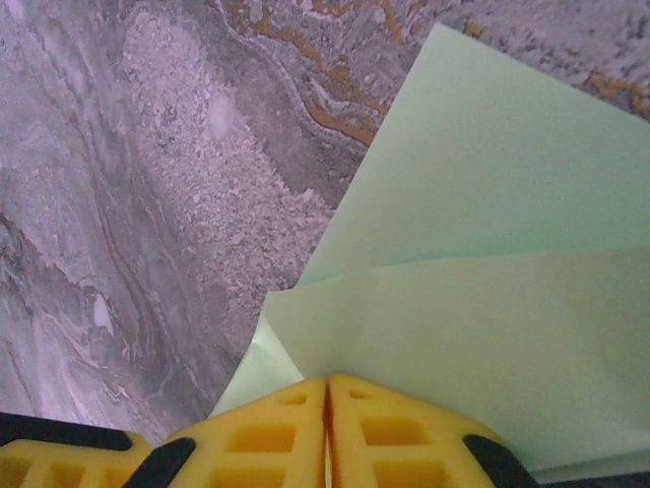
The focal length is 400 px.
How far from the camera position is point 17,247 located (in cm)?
27.4

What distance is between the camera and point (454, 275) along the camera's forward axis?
0.069 metres

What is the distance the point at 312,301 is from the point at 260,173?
0.036 metres

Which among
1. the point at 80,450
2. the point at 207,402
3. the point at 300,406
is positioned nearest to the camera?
the point at 300,406

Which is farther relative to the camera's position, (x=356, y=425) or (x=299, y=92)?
(x=299, y=92)

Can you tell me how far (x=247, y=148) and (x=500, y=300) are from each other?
2.89 inches

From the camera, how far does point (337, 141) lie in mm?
86

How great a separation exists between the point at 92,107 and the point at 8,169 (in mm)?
151

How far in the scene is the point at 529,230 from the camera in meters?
0.060

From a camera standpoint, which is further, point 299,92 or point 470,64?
point 299,92

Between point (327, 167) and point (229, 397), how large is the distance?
7.6 centimetres

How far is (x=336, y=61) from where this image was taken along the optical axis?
8.4 cm

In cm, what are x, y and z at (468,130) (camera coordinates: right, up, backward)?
(2.4, 1.9, -6.5)

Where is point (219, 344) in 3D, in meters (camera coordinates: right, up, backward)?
(-0.034, -0.031, -0.125)

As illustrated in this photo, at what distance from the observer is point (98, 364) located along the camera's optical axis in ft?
0.649

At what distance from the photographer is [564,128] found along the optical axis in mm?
57

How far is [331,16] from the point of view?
8.4 centimetres

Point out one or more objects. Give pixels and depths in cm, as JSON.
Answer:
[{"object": "folded sheet", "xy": [488, 306], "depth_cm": 6.5}]
